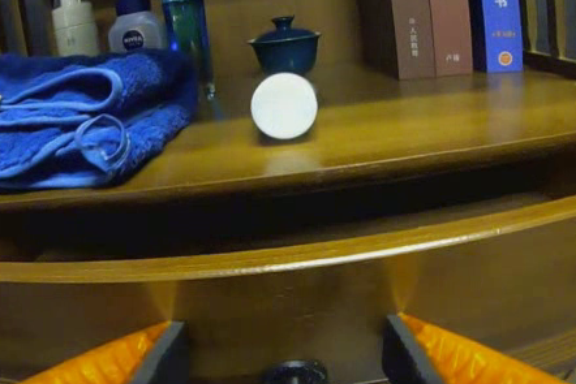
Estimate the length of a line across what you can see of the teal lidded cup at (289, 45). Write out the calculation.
True size ≈ 6.8 cm
Edges: (249, 45), (318, 45)
Size in the image = 318 - 249 = 69 px
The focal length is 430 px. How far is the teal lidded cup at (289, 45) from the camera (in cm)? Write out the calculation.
Distance = focal length · true size / size in the image = 430 · 6.8 / 69 = 42.4 cm
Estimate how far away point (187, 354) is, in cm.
13.0
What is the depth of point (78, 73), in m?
0.215
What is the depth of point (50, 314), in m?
0.132
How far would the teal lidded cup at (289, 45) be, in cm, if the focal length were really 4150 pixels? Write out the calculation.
Distance = focal length · true size / size in the image = 4150 · 6.8 / 69 = 409.0 cm
